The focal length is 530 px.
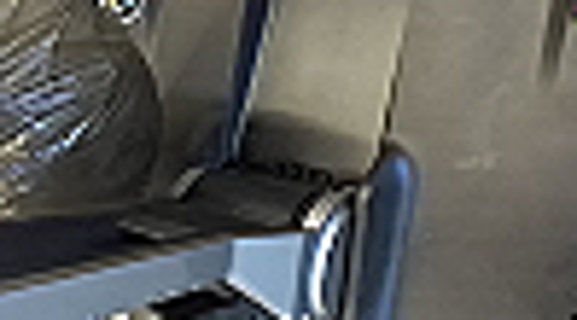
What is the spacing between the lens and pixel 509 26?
42.9 centimetres

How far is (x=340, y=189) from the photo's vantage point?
1.523 feet

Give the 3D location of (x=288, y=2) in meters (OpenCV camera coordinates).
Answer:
(0.001, -0.178, 0.594)

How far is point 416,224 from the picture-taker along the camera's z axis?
455 mm

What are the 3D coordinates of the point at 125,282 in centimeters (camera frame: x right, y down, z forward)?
(-7.7, 5.9, 25.8)

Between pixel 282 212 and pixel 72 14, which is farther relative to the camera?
pixel 282 212

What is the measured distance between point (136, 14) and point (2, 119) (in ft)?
1.032

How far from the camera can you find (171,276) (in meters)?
0.291

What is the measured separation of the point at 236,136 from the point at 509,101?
0.294 meters

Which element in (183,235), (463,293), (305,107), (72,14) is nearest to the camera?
(183,235)

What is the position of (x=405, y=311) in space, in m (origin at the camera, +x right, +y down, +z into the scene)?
(0.102, 0.133, 0.456)

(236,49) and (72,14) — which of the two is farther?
(236,49)

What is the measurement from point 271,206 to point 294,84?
0.166 meters

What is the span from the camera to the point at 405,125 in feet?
1.535

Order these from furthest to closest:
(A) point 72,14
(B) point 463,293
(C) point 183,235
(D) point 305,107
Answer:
(D) point 305,107 > (B) point 463,293 > (A) point 72,14 > (C) point 183,235

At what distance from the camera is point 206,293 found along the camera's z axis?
37.0 centimetres

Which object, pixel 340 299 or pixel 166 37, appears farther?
pixel 166 37

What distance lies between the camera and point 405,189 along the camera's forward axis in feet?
1.490

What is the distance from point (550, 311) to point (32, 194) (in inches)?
16.00

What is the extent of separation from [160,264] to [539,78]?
1.071ft

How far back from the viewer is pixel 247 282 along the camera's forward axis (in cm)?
36.8

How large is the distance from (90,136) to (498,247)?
33.5 centimetres

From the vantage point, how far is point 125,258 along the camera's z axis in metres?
0.262
